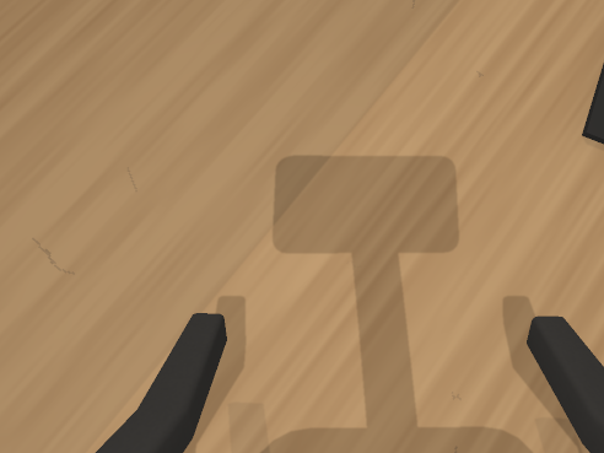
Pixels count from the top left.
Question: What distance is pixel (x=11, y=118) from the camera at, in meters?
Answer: About 0.155 meters

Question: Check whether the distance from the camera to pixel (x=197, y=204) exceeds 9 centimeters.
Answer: Yes

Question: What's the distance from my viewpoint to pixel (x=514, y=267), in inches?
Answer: About 5.4 inches

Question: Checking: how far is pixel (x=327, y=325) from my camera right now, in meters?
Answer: About 0.136 meters

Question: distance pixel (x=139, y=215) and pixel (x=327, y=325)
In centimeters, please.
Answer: About 7.1 centimeters

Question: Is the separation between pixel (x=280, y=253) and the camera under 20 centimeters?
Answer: Yes

